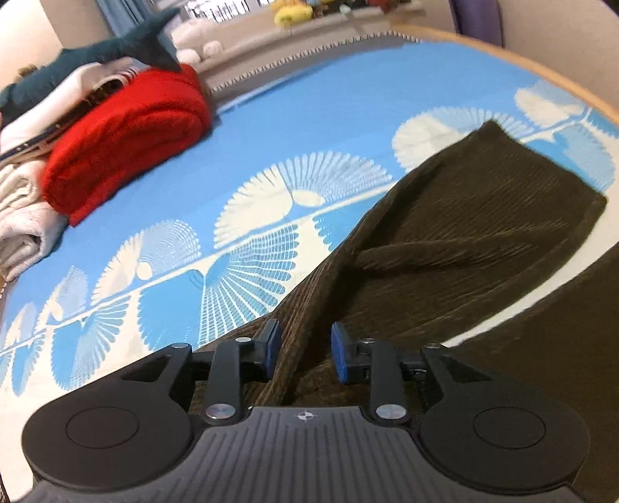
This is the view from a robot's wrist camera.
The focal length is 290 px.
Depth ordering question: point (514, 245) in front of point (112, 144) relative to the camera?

Yep.

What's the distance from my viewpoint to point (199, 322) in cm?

34.6 cm.

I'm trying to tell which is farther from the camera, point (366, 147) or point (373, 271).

Point (366, 147).

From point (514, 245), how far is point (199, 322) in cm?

38.7 cm.

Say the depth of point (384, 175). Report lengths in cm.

39.8 cm.

